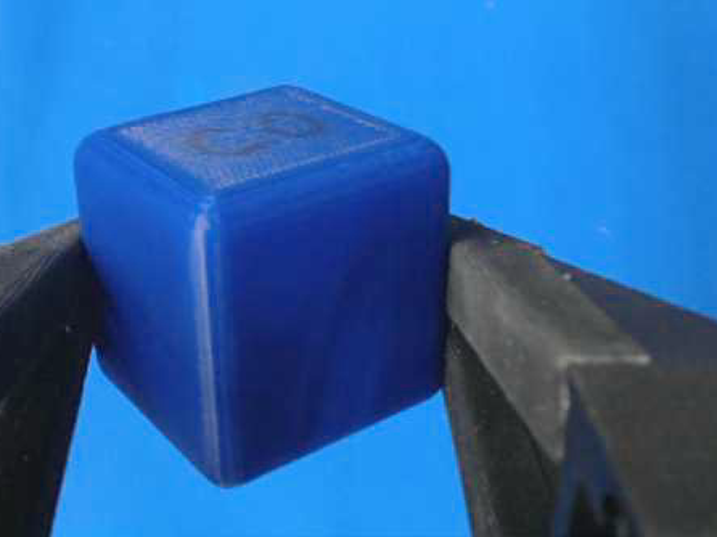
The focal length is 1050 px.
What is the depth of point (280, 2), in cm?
44.8
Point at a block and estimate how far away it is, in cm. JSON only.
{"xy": [264, 277], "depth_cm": 11.6}
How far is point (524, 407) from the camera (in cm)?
10.8
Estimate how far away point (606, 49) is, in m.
0.453
